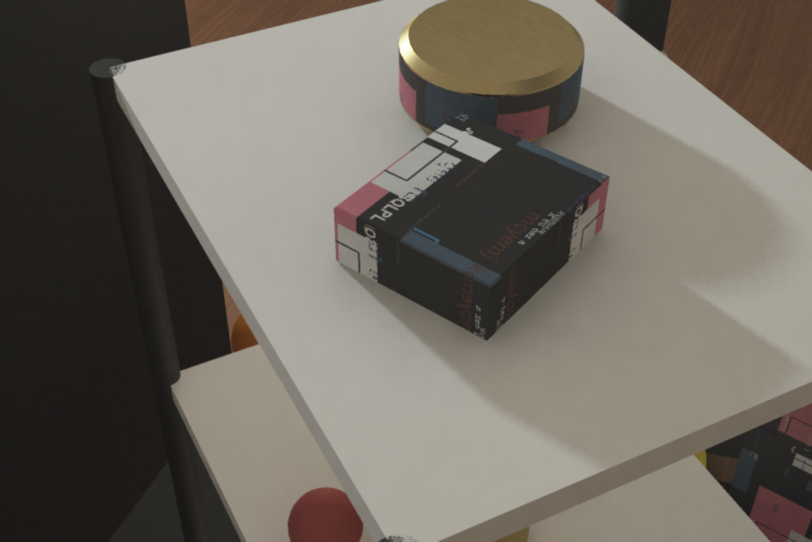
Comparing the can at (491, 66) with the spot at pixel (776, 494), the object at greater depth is the spot at pixel (776, 494).
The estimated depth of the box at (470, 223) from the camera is 446 millimeters.
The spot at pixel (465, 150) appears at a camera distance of 481 millimeters.
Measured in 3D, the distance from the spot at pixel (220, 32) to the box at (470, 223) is 2412 millimeters.
